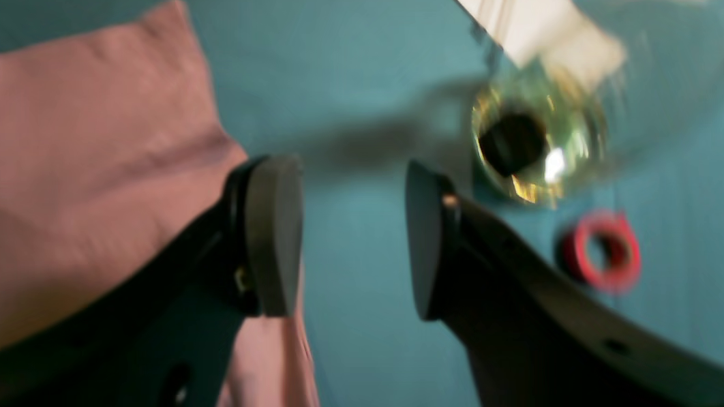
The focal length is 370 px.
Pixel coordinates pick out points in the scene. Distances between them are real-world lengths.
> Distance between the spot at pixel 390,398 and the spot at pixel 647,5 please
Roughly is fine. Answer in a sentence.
I get 38 cm.
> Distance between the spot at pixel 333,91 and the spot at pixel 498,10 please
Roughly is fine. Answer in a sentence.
I get 15 cm.
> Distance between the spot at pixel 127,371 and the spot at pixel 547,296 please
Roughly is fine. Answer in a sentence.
I get 7 cm.
